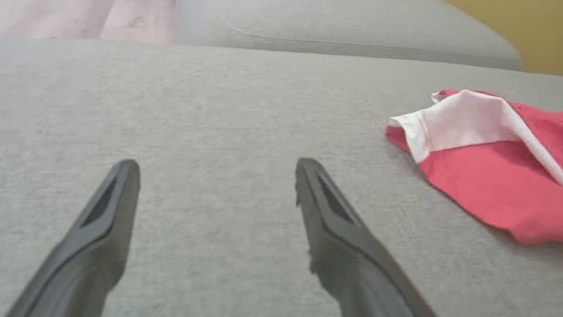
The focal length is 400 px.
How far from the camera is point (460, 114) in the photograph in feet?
0.890

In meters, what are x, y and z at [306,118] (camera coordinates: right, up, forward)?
(0.017, 0.028, 0.283)

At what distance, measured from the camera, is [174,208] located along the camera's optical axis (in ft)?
0.626

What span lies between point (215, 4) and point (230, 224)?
1.810 ft

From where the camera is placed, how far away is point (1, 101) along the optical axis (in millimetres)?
232

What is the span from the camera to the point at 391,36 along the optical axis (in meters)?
0.637

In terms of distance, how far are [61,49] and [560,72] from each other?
779 millimetres

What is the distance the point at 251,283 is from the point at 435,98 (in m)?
0.242

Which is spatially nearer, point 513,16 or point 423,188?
point 423,188

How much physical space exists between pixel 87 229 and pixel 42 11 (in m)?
1.635

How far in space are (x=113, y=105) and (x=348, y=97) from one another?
0.594 feet

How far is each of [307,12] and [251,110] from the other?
40.3 centimetres

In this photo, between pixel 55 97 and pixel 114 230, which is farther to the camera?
pixel 55 97

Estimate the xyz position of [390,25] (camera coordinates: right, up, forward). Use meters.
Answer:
(0.173, 0.214, 0.658)

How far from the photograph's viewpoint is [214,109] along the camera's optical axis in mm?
270

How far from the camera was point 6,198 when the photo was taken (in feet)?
0.565

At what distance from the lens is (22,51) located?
0.304 meters

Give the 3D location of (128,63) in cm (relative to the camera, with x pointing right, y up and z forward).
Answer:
(-12.9, 8.1, 31.7)

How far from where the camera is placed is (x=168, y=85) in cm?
29.1

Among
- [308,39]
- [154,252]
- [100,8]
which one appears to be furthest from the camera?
[100,8]

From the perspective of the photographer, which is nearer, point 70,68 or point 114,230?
point 114,230

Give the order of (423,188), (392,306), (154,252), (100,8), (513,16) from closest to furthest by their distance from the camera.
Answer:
(392,306), (154,252), (423,188), (513,16), (100,8)

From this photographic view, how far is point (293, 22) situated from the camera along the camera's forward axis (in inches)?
23.58
